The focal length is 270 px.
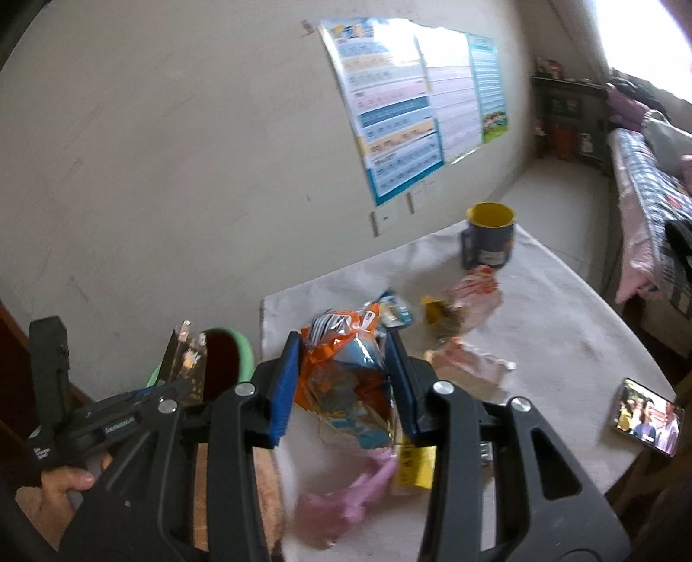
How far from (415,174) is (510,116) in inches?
40.42

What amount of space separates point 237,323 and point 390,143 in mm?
676

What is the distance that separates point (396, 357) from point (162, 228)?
54.8cm

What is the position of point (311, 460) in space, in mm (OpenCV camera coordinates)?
(-39, 220, 251)

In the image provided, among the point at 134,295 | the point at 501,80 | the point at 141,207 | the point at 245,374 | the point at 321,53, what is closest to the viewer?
the point at 245,374

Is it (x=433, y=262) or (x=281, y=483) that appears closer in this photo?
(x=281, y=483)

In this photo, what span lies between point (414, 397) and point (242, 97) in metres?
0.60

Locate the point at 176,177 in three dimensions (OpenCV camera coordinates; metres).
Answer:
(-0.341, -0.189, 0.434)

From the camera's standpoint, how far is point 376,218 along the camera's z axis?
81.1cm

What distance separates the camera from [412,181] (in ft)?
2.79

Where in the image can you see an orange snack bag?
[346, 372]

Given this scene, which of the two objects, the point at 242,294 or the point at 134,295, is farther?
the point at 242,294

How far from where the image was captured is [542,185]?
1343 mm

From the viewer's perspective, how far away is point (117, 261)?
1.331 feet

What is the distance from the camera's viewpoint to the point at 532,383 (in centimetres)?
23.9

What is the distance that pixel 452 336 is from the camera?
0.32m

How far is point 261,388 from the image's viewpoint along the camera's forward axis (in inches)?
3.12

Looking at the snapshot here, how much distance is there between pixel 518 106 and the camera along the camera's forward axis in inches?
48.07
